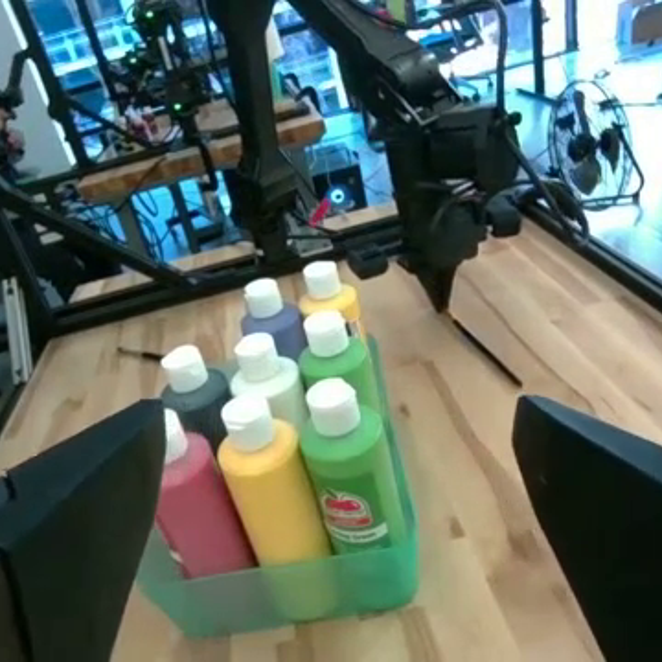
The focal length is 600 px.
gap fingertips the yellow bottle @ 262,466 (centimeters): 23.9
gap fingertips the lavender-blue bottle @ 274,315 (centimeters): 36.9
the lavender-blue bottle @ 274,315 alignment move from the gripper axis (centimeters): 3.1 left, then 10.4 down
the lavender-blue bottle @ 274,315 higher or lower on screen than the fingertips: higher
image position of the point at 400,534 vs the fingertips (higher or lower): lower
